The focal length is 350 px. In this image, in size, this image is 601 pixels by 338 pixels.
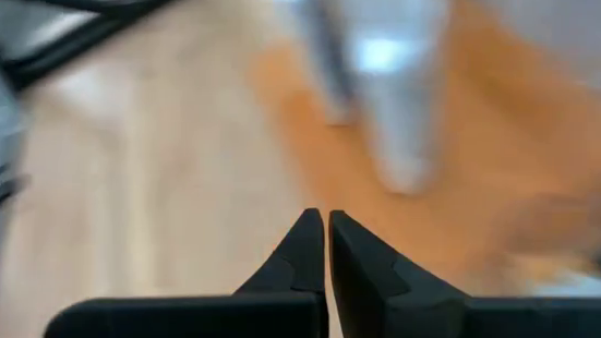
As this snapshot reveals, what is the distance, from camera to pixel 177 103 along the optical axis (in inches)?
17.62

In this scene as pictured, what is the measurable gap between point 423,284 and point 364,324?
15 mm

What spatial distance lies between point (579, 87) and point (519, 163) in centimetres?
8.1

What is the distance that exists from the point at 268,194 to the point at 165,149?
159 millimetres

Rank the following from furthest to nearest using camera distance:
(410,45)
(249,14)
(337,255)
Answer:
1. (249,14)
2. (410,45)
3. (337,255)

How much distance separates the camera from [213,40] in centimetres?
48.4

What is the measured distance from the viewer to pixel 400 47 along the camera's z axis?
176 millimetres

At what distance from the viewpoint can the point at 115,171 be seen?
1.401ft

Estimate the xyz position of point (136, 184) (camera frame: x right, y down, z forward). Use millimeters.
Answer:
(-190, 18, 403)

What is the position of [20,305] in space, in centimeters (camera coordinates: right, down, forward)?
(-30.6, 14.9, 37.6)

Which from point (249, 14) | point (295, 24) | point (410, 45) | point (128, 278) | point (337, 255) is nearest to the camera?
point (337, 255)

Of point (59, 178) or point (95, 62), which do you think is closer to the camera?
point (59, 178)

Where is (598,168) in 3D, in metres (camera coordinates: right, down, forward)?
(0.211, -0.001, 0.253)

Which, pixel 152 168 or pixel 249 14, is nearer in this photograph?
pixel 152 168

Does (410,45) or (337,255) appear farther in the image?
(410,45)

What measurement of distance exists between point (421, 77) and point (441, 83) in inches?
5.51

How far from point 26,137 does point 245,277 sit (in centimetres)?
46.2

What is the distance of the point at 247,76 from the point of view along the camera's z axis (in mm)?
427

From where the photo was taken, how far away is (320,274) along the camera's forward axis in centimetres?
6.6

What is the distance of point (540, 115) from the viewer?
28.3 centimetres

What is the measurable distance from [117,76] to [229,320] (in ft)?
1.905

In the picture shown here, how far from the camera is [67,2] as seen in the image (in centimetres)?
55.5

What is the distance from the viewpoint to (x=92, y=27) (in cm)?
58.3
